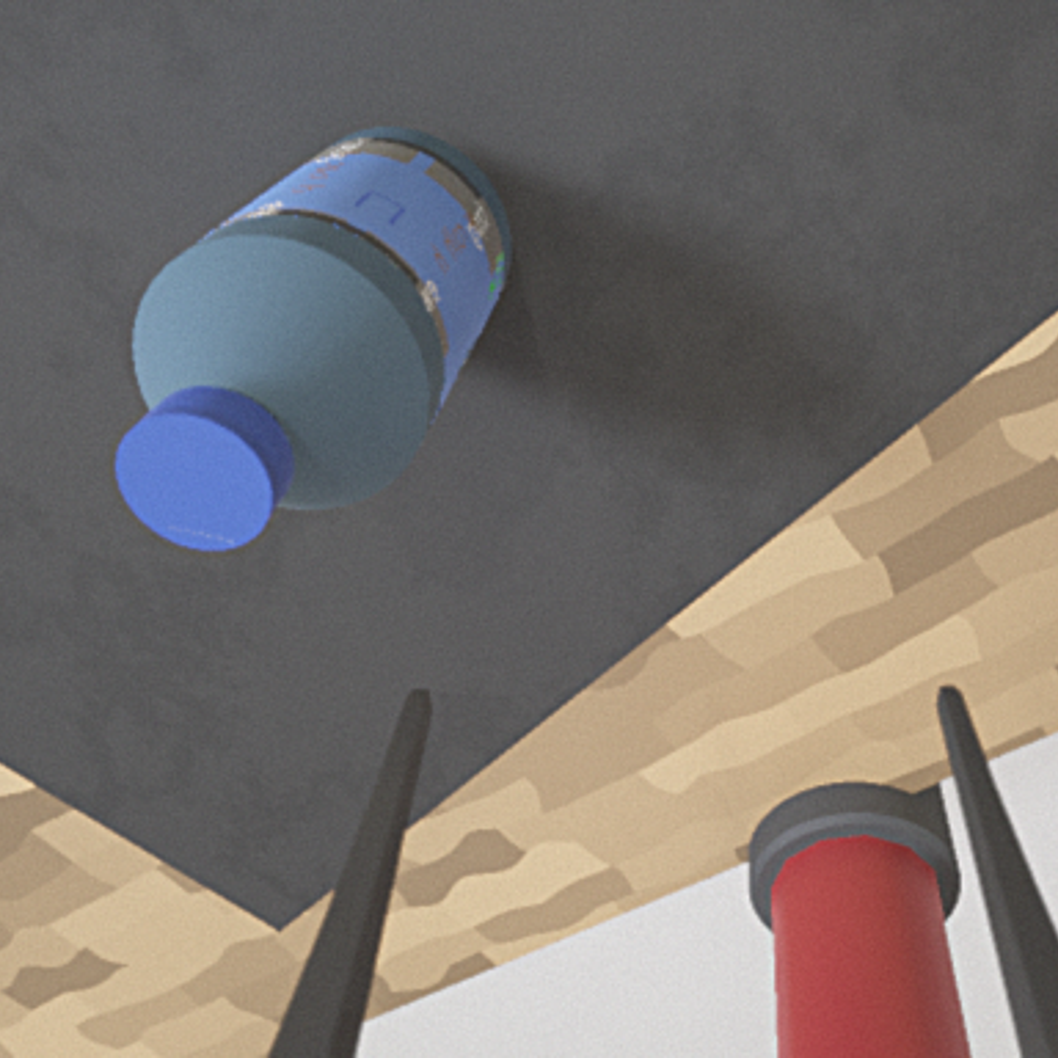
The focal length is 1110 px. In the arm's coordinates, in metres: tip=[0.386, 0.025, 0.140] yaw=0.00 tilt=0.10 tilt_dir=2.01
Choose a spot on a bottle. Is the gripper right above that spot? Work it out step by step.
Bottle: at (312, 337)
Going straight down, the gripper lands at: (708, 253)
Gap right in the image ≈ -0.081 m
Gap up in the image ≈ 0.022 m (as if seen from straight overhead; perspective puts the point's pixel below the landing spot)
Image right, in the arm's axes = (cos(yaw), sin(yaw)) = (cos(0.00), sin(0.00)) = (1.000, 0.000)
Image up, in the arm's axes = (-sin(yaw), cos(yaw)) = (0.000, 1.000)
Move = gap right × image right + gap up × image up = -0.081 × (1.000, 0.000) + 0.022 × (0.000, 1.000) = (-0.081, 0.022) m
New position = tip + move = (0.386, 0.025) + (-0.081, 0.022) = (0.305, 0.047) m
Distance to move = √((-0.081)² + 0.022²) = 0.084 m
Lined up (within 0.02 m)? 0.084 ≥ 0.02, so no
